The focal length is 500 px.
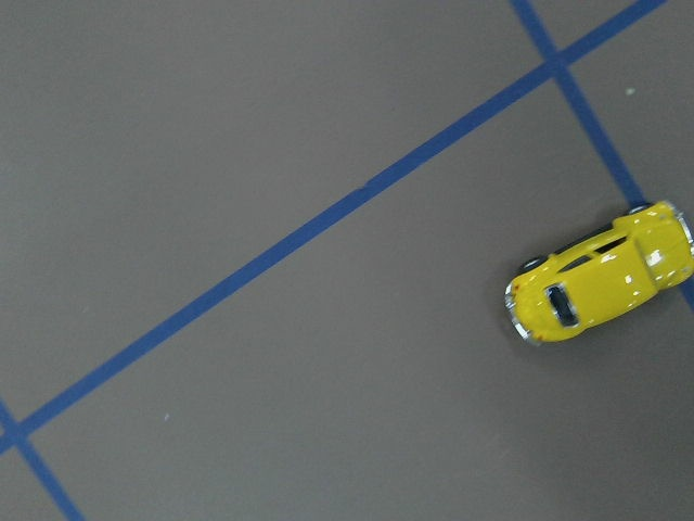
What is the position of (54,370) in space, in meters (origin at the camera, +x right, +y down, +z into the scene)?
(-0.182, 0.067, 0.313)

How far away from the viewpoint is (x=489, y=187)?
305mm

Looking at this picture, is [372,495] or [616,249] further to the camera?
[372,495]

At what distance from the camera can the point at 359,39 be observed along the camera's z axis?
0.973ft

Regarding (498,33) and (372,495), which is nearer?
(498,33)

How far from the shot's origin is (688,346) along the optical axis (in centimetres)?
31.4

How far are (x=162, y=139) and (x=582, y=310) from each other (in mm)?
264

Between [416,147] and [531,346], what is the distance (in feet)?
0.468

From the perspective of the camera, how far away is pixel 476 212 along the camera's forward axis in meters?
0.306

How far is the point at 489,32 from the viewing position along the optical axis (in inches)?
11.68

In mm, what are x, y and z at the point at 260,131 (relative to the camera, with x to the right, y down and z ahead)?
(-51, -78, 301)

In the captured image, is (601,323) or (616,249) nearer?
(616,249)

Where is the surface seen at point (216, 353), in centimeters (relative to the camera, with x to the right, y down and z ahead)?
(-8.1, 5.6, 31.3)

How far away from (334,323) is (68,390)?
6.75 inches

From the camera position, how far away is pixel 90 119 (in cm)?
30.0

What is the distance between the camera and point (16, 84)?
0.978ft

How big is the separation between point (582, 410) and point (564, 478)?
0.046 metres

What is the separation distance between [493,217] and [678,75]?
5.44 inches

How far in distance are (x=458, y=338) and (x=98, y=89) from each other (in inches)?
10.40

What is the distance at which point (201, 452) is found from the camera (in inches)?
12.54

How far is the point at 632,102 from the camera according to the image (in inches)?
11.85
